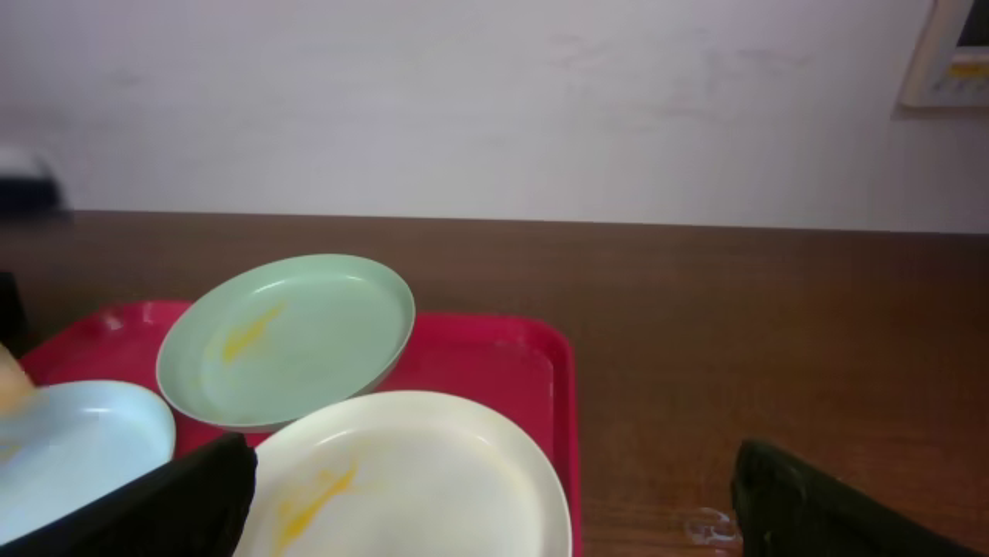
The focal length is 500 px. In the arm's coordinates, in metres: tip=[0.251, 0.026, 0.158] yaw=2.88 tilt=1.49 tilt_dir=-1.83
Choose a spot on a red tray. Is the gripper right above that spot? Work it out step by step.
Red tray: pixel (502, 348)
Spot straight below the gripper: below the picture
Gap right in the picture ≈ 0.004 m
Gap up in the picture ≈ 0.258 m
Picture right, in the arm's axes = (cos(yaw), sin(yaw)) = (cos(2.88), sin(2.88)) = (-0.966, 0.259)
Picture up, in the arm's axes = (-sin(yaw), cos(yaw)) = (-0.259, -0.966)
Move = gap right · picture right + gap up · picture up = 0.004 · (-0.966, 0.259) + 0.258 · (-0.259, -0.966) = (-0.071, -0.248) m
Target = tip + move = (0.251, 0.026) + (-0.071, -0.248) = (0.180, -0.222) m
Length of the move = √((-0.071)² + (-0.248)²) = 0.258 m
Lined up (within 0.02 m)? 0.258 ≥ 0.02, so no
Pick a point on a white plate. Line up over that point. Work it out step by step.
White plate: pixel (405, 475)
Spot straight below the gripper: below the picture
Gap right in the picture ≈ -0.055 m
Gap up in the picture ≈ 0.132 m
Picture right, in the arm's axes = (cos(yaw), sin(yaw)) = (cos(2.88), sin(2.88)) = (-0.966, 0.259)
Picture up, in the arm's axes = (-sin(yaw), cos(yaw)) = (-0.259, -0.966)
Move = gap right · picture right + gap up · picture up = -0.055 · (-0.966, 0.259) + 0.132 · (-0.259, -0.966) = (0.019, -0.142) m
Target = tip + move = (0.251, 0.026) + (0.019, -0.142) = (0.270, -0.116) m
Length of the move = √(0.019² + (-0.142)²) = 0.143 m
Lined up to begin with (within 0.02 m)? 0.143 ≥ 0.02, so no
